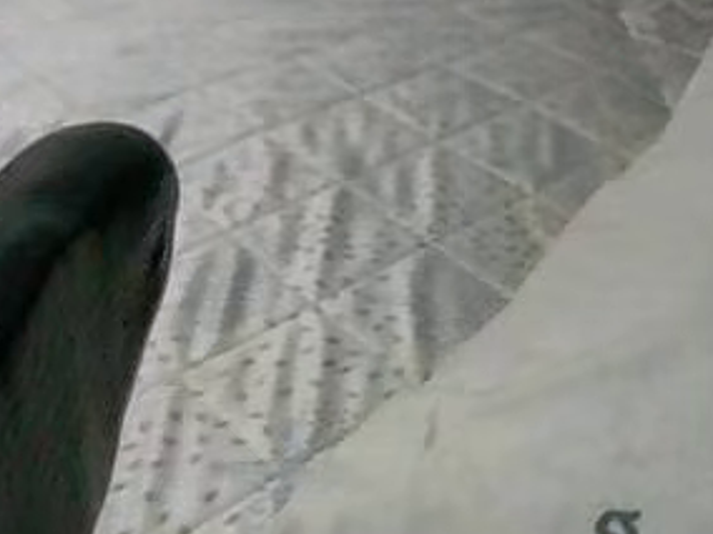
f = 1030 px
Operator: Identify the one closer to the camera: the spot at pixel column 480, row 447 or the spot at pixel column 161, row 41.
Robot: the spot at pixel column 480, row 447
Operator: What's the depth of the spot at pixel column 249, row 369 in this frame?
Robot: about 62.9 centimeters
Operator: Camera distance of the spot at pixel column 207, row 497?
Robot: about 55.9 centimeters
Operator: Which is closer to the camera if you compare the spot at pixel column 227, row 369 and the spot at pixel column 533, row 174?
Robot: the spot at pixel column 227, row 369
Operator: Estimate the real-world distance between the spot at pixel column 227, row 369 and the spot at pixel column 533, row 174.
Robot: about 28.9 centimeters
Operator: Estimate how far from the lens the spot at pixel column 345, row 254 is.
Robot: about 70.7 centimeters
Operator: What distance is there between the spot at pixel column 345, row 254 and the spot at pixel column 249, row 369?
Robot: about 11.8 centimeters
